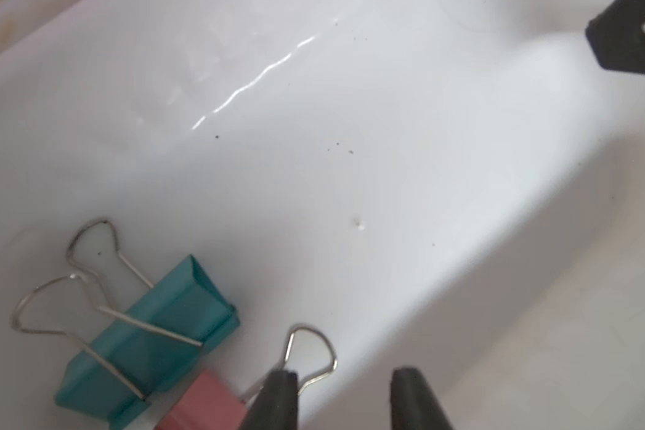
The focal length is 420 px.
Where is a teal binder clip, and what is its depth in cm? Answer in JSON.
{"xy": [179, 322], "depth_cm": 13.8}
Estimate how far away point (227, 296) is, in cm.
14.9
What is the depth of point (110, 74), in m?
0.12
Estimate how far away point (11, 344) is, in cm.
14.3
